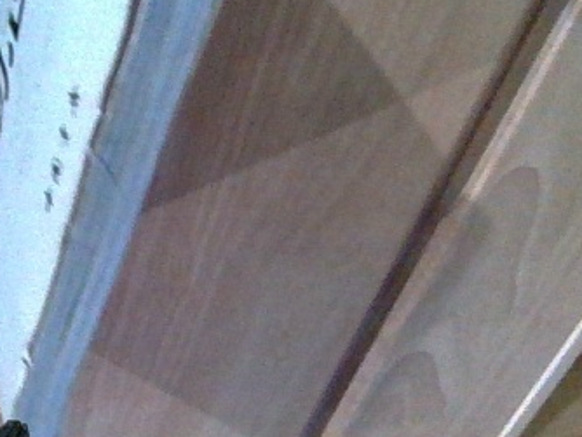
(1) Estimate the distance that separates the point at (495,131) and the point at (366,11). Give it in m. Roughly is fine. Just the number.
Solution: 0.09
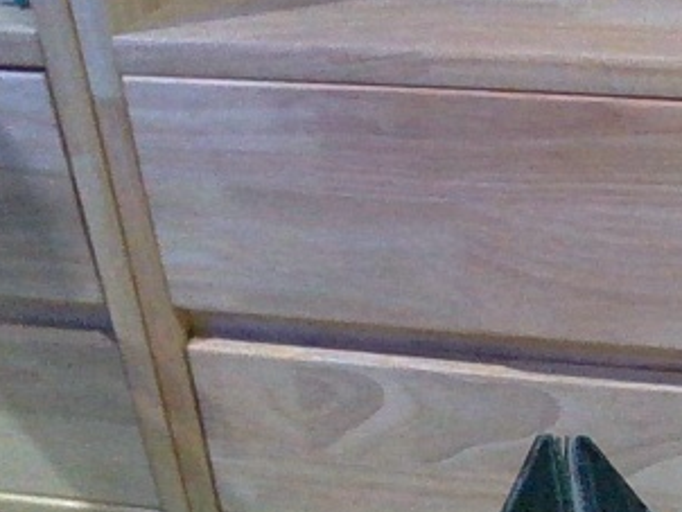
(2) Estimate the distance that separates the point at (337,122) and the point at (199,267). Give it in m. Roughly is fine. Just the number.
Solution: 0.12
